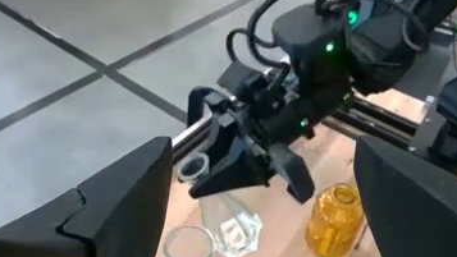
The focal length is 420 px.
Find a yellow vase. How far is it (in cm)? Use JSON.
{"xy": [333, 229], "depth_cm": 50.1}
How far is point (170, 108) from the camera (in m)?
2.174
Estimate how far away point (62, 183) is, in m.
1.704
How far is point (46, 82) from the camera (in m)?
2.273
